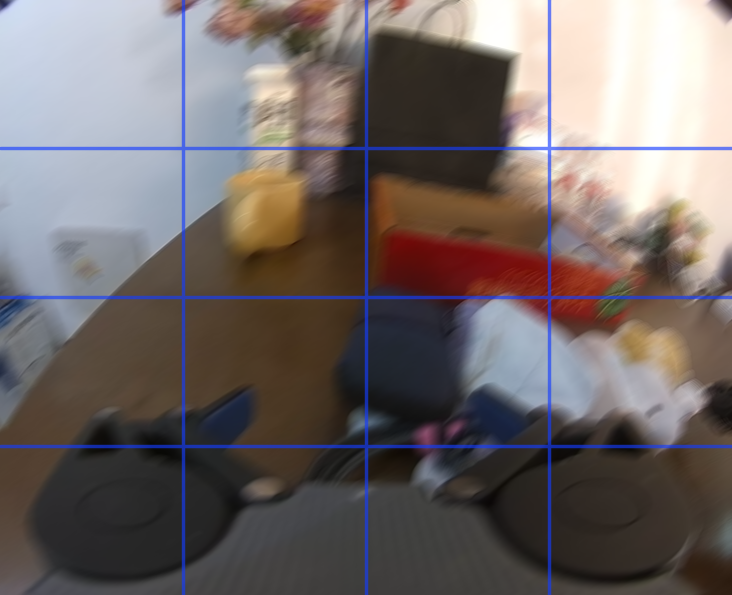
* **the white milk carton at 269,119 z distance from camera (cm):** 47.4
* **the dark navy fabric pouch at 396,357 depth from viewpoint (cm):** 19.9
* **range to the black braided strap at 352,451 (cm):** 16.8
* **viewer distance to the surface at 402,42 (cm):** 45.1
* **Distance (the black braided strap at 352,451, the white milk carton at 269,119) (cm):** 50.4
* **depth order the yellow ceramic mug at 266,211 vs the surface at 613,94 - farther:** surface at 613,94
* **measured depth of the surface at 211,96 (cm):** 58.9
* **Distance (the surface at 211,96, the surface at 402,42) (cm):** 42.3
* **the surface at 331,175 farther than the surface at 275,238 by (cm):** 20.7
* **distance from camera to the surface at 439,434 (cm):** 17.0
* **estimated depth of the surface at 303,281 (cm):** 34.1
